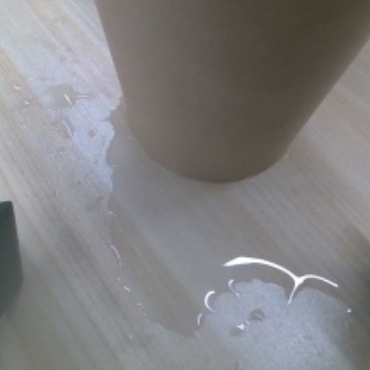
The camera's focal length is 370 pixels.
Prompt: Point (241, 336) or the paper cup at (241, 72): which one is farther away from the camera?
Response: Point (241, 336), it's more distant.

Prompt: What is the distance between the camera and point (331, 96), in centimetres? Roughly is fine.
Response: Maybe 13 cm.

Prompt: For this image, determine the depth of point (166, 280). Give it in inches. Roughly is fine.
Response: It's about 4 in away.

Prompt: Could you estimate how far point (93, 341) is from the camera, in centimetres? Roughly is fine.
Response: 9 cm or so.

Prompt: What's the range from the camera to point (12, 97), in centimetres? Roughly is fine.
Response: Around 12 cm.

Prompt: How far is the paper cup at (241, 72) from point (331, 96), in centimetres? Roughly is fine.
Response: 7 cm

